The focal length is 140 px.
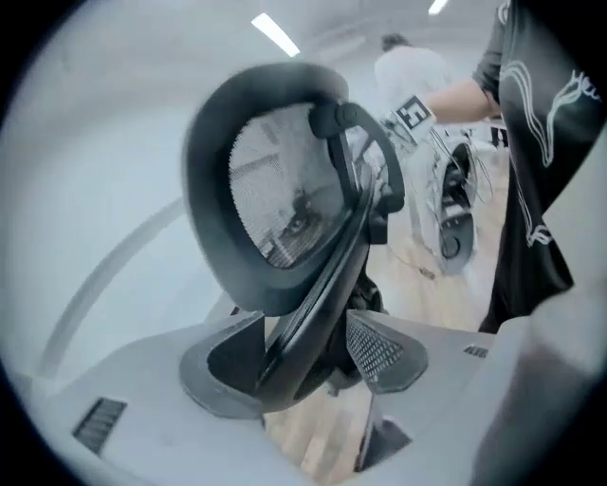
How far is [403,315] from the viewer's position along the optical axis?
0.835 metres

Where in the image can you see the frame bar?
(313, 314)

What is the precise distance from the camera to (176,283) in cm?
115.5

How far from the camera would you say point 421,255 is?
1.081 m

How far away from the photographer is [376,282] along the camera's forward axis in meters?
1.162

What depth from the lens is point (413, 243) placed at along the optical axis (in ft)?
4.000

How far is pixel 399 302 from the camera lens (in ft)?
3.010

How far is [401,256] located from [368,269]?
1.109 ft

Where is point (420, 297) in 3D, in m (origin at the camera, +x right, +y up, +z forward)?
(0.851, -0.410, 0.849)

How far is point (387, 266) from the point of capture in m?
1.217

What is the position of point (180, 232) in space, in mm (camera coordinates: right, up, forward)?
(-1341, 108, 1257)

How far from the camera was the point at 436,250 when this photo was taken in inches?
36.59
